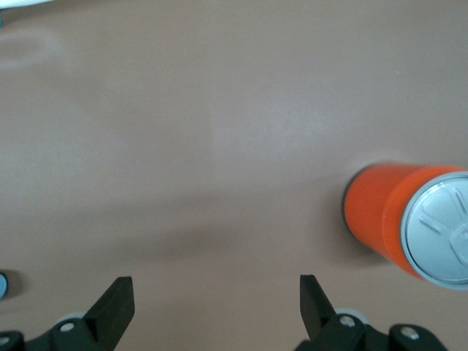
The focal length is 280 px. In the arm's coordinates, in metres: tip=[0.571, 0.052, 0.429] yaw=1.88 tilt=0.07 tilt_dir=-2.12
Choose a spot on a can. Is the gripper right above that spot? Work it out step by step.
Can: pixel (405, 210)
Going straight down, the gripper lands at: (238, 193)
Gap right in the picture: about 0.236 m
Gap up in the picture: about -0.004 m
Picture right, in the arm's axes = (cos(yaw), sin(yaw)) = (cos(1.88), sin(1.88)) = (-0.304, 0.953)
Picture up, in the arm's axes = (-sin(yaw), cos(yaw)) = (-0.953, -0.304)
Move = gap right * picture right + gap up * picture up = 0.236 * (-0.304, 0.953) + (-0.004) * (-0.953, -0.304) = (-0.068, 0.226) m
Target = tip + move = (0.571, 0.052) + (-0.068, 0.226) = (0.503, 0.278) m
Distance to move = sqrt((-0.068)^2 + 0.226^2) = 0.236 m
Lined up (within 0.02 m)? 0.236 >= 0.02, so no
